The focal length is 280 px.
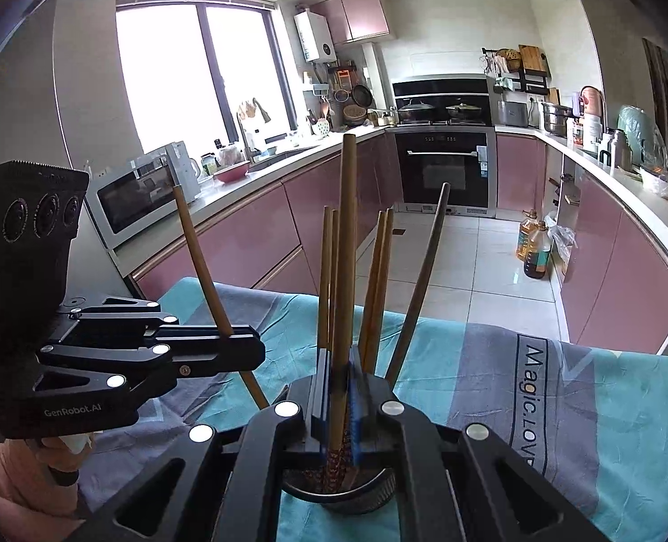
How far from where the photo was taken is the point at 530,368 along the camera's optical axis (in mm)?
214

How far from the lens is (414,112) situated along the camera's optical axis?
2.001m

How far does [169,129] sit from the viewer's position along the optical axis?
3.902ft

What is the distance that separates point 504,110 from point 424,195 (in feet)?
3.488

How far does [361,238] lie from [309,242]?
64.1 cm

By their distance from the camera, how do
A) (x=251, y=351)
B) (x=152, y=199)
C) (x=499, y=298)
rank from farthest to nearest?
(x=499, y=298)
(x=152, y=199)
(x=251, y=351)

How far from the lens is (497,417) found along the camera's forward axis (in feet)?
0.612

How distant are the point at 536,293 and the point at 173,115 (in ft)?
7.498

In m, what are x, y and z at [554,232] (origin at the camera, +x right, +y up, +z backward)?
(1.216, 0.237, -1.148)

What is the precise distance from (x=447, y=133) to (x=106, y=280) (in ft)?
7.331

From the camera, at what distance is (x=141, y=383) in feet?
0.254

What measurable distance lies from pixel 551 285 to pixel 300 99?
2.302 m

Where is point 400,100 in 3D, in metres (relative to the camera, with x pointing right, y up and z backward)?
(0.615, 1.612, -2.161)

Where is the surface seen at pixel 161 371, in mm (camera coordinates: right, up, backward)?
(-68, -39, -88)

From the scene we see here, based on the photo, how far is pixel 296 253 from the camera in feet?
4.100

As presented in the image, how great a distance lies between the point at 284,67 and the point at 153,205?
6.126ft

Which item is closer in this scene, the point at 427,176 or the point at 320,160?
the point at 320,160

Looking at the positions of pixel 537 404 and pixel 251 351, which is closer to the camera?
pixel 251 351

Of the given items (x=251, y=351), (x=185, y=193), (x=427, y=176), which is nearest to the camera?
(x=251, y=351)

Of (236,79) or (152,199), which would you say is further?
(236,79)

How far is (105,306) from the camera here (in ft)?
0.386

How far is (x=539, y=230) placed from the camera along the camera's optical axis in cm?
125.2

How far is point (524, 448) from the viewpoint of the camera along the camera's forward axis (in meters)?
0.152
